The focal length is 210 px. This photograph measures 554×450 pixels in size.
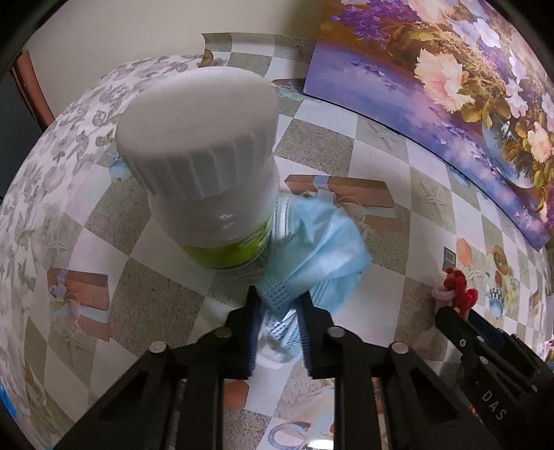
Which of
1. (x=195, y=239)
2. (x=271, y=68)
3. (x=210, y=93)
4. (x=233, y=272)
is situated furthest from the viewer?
(x=271, y=68)

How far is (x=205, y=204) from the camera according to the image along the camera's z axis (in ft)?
0.198

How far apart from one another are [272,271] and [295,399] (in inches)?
3.33

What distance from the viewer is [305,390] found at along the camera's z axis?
0.107 m

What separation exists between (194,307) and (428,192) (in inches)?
9.10

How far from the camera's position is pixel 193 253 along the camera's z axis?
0.092 m

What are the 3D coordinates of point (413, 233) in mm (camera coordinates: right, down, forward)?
(117, -4, 154)

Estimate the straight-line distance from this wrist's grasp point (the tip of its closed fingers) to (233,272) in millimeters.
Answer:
29

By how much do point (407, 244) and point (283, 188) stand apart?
0.361 ft

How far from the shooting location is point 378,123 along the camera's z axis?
206mm

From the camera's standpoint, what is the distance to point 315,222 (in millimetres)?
117

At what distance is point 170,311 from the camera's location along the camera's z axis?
0.117m

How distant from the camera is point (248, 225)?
0.254 feet

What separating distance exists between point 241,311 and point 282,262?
0.108ft

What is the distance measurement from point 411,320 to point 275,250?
0.381ft

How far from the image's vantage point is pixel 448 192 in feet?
0.586

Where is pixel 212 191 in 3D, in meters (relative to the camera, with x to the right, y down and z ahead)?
(-0.017, -0.012, 0.053)

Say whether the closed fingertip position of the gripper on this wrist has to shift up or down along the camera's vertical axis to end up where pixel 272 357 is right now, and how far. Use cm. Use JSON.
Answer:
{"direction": "down", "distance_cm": 3.8}

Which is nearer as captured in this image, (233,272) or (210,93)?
(210,93)

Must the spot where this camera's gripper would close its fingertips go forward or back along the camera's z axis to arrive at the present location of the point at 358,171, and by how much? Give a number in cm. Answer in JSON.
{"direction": "forward", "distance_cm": 4.1}

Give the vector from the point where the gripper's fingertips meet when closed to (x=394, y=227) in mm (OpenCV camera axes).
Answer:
(96, -43, 23)

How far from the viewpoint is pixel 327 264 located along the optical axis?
0.351 ft

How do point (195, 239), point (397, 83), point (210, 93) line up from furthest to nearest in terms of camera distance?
point (397, 83) → point (195, 239) → point (210, 93)

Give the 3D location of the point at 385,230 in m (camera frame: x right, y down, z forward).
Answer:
(0.086, -0.006, 0.152)

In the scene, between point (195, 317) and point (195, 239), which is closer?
point (195, 239)

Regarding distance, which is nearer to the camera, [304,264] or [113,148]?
[304,264]

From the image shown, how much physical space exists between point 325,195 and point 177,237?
0.384 ft
